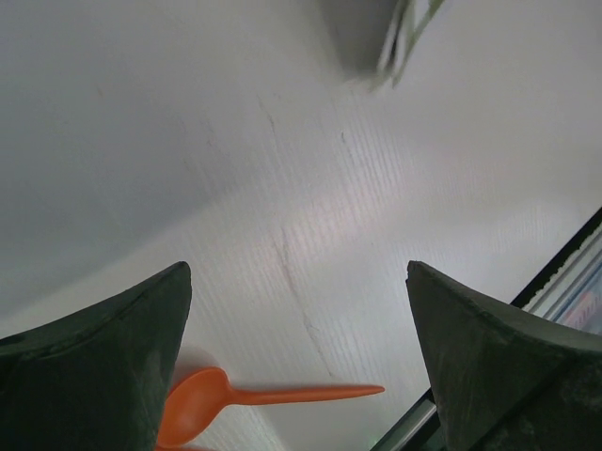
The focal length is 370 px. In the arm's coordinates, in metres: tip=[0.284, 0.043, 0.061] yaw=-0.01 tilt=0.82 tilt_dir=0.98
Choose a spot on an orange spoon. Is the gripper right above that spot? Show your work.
Orange spoon: at (195, 401)
Where the gripper would land: (248, 243)
Gap right in the picture ≈ -0.037 m
Gap up in the picture ≈ -0.073 m
Picture right, in the arm's axes = (cos(yaw), sin(yaw)) = (cos(-0.01), sin(-0.01)) = (1.000, -0.010)
Picture up, in the arm's axes = (-sin(yaw), cos(yaw)) = (0.010, 1.000)
Move = gap right * picture right + gap up * picture up = -0.037 * (1.000, -0.010) + (-0.073) * (0.010, 1.000) = (-0.038, -0.073) m
New position = tip + move = (0.284, 0.043) + (-0.038, -0.073) = (0.246, -0.030) m
Length of the move = sqrt((-0.038)^2 + (-0.073)^2) = 0.082 m
Lined up (within 0.02 m)? 0.082 >= 0.02, so no
